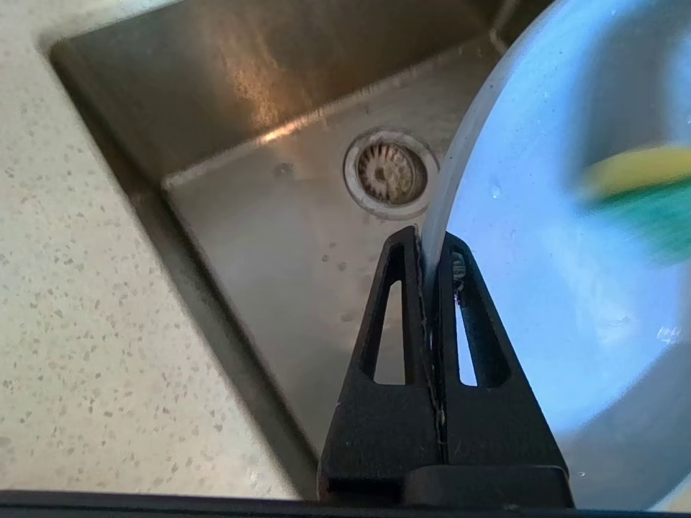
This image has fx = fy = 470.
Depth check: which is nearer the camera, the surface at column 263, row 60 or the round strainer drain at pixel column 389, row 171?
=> the surface at column 263, row 60
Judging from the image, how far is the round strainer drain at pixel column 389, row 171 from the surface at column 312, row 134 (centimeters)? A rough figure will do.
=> 10 centimeters
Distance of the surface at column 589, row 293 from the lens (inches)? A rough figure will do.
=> 7 inches
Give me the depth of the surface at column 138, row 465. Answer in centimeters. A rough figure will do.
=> 24 centimeters
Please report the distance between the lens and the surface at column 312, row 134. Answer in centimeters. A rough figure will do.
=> 56 centimeters
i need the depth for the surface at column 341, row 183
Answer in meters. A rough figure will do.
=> 0.55 meters
